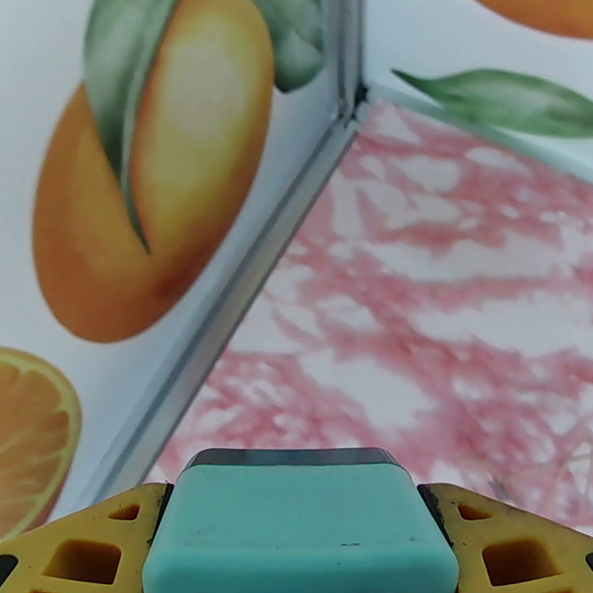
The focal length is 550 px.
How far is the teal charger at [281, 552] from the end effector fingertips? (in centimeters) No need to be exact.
4
